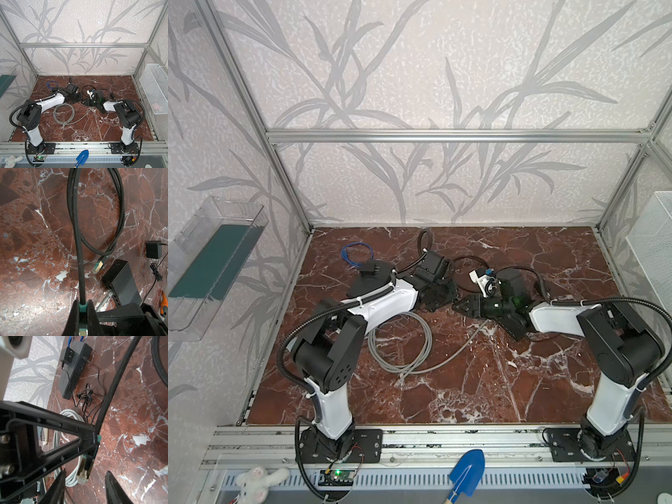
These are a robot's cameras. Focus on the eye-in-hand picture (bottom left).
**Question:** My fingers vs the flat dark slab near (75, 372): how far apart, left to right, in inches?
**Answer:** Best guess: 0.9 inches left.

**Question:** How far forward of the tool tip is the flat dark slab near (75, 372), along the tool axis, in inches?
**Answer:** That'd be 10.0 inches.

